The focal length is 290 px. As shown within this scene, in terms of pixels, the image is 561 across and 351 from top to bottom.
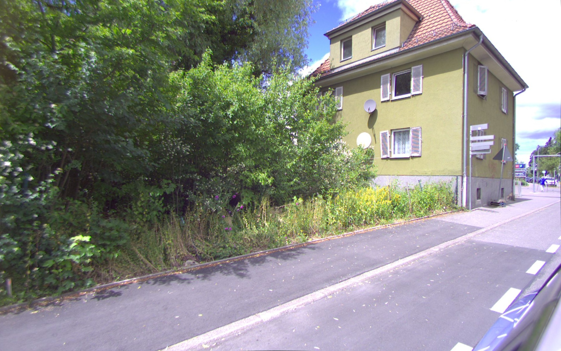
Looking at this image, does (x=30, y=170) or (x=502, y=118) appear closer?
(x=30, y=170)

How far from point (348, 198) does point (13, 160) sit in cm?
661

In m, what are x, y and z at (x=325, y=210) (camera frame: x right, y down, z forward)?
(1.23, 0.93, 7.24)

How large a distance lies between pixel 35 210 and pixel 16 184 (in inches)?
13.8

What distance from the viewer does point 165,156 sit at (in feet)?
18.8

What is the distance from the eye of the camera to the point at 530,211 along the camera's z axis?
1204cm

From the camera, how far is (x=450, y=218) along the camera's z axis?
31.0 ft

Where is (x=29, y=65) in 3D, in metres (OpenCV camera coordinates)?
(-2.76, -1.15, 3.24)

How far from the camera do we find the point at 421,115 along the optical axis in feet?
43.3

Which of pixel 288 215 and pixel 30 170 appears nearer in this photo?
pixel 30 170

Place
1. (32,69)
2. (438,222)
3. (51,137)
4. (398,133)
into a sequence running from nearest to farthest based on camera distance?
(32,69) → (51,137) → (438,222) → (398,133)

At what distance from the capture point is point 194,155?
6585 millimetres

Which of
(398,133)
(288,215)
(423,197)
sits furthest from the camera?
(398,133)

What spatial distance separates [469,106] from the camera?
481 inches

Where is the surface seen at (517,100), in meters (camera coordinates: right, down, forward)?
(14.64, -4.19, 17.61)

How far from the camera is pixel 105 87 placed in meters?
4.33

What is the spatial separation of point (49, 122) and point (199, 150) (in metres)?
3.13

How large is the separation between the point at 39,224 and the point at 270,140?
4.68 meters

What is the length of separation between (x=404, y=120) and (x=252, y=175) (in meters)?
10.3

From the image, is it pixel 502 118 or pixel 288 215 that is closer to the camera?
pixel 288 215

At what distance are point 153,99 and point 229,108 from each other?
1.55m

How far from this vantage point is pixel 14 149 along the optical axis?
3.32m

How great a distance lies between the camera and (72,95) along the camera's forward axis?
3375 mm
